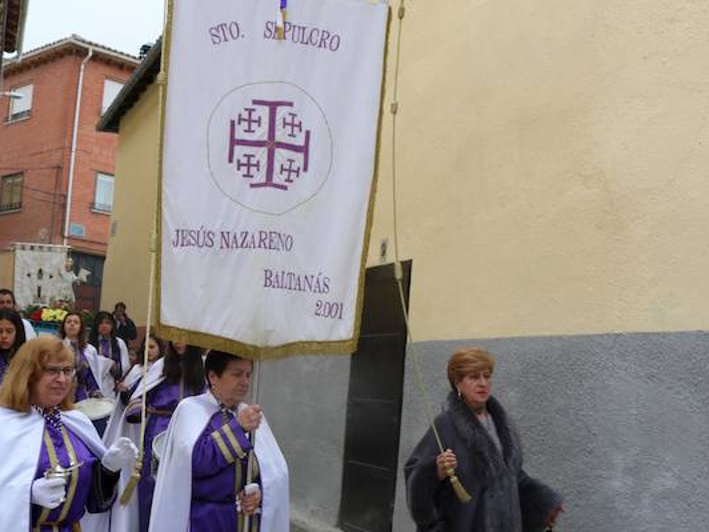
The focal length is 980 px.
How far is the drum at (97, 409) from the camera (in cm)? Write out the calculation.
Edges: (78, 410), (114, 402)
Real span ≈ 14.7 cm
Span in pixels = √((114 − 78)² + (410 − 402)²) = 37 px
Distance = focal length × real span / span in pixels = 980 × 14.7 / 37 = 389.4 cm
